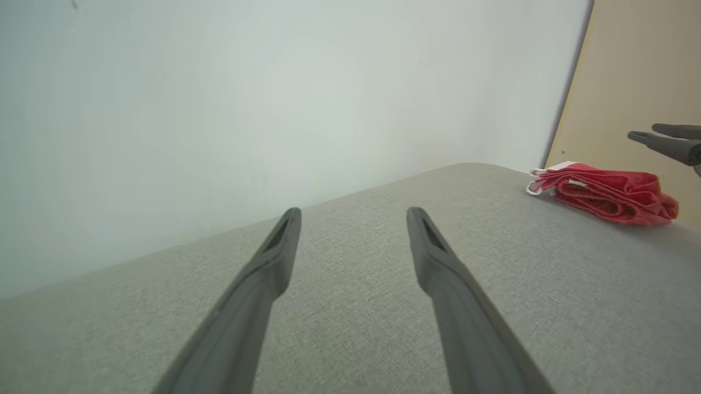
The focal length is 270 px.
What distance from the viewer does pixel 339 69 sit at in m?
0.388

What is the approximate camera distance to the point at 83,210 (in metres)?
0.265

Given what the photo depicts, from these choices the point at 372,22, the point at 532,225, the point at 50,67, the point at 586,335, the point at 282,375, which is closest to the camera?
the point at 282,375

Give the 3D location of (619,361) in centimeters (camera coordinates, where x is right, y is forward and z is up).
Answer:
(17.0, 15.4, -10.8)

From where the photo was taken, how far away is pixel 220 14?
0.278 metres

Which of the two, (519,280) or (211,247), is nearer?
(519,280)

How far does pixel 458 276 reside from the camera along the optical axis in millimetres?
71

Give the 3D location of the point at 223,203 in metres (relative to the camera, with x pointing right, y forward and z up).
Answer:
(-0.162, 0.350, -0.020)

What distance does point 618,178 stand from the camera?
0.301 metres

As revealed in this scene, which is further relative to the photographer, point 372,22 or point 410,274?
point 372,22

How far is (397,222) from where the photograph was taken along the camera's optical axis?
318mm

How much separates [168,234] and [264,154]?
15.3 cm

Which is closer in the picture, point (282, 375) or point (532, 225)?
point (282, 375)

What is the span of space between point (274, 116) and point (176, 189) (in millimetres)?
147

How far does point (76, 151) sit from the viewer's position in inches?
9.67

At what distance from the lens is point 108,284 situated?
21.6 centimetres

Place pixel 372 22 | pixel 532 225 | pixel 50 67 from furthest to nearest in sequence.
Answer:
pixel 372 22
pixel 532 225
pixel 50 67

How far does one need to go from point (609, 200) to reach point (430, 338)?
0.303 m

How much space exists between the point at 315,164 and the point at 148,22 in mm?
256

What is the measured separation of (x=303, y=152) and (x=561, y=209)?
14.76 inches

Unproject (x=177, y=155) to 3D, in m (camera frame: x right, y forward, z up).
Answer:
(-0.189, 0.297, 0.037)

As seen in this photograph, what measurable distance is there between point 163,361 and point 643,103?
126.7 cm

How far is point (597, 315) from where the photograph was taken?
0.616ft
